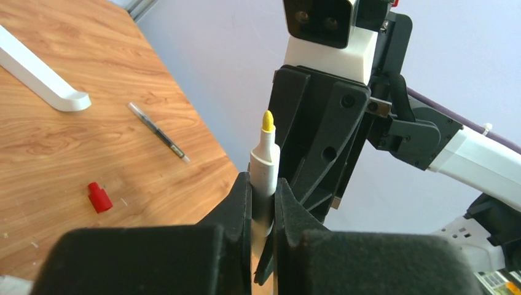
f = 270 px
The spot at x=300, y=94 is two hundred forty-nine millimetres above the table.
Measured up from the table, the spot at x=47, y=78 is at twenty millimetres.
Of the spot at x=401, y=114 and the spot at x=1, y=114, the spot at x=401, y=114 is higher.
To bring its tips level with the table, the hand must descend two hundred six millimetres.
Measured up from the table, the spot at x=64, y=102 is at sixteen millimetres.
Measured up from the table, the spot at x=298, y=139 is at two hundred thirty-two millimetres.
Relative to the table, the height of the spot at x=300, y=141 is two hundred thirty-two millimetres.
